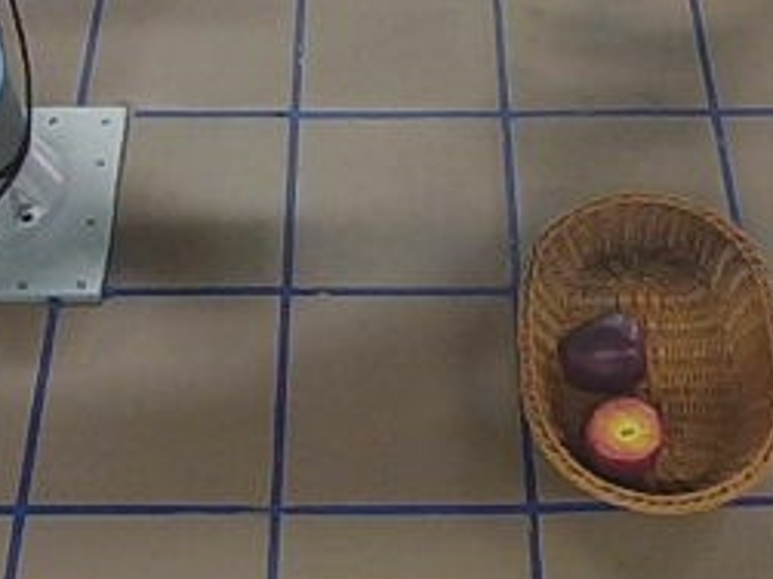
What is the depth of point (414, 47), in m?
1.35
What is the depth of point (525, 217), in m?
1.23
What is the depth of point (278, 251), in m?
1.21
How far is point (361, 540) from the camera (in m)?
1.05
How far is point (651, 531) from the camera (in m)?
1.05
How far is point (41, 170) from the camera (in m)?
1.16
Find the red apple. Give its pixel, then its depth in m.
(626, 435), 1.009 m
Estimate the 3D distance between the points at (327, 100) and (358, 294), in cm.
26.6
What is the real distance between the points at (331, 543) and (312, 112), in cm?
51.9
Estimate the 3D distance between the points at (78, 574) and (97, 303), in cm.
29.1
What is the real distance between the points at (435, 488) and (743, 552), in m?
0.29
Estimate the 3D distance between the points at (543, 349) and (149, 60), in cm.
60.6
